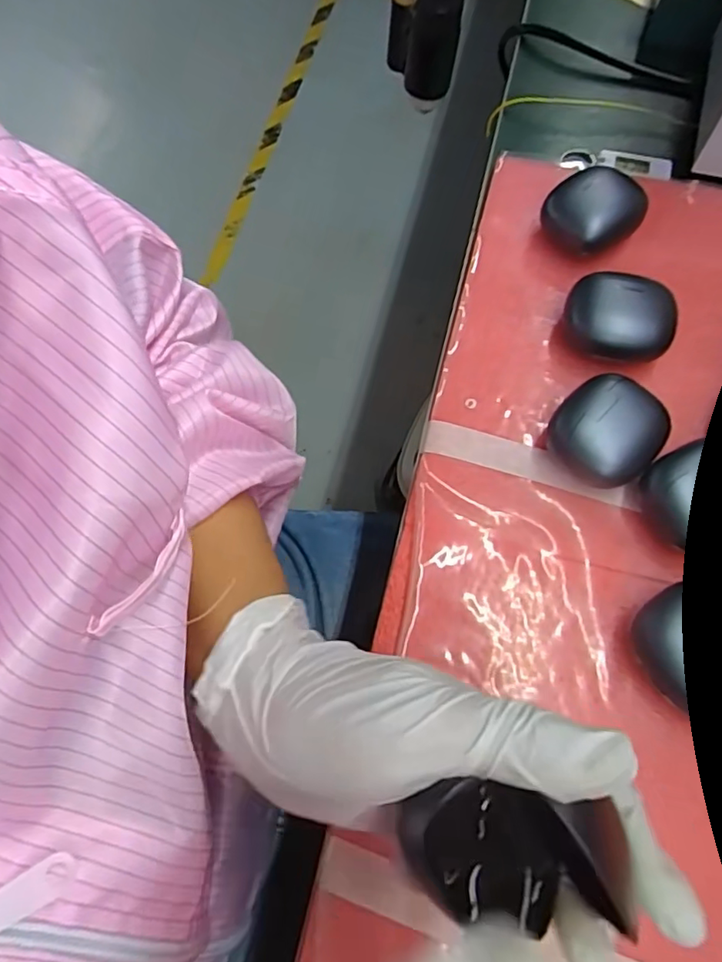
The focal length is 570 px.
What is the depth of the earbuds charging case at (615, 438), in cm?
28.6
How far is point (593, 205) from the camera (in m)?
0.325
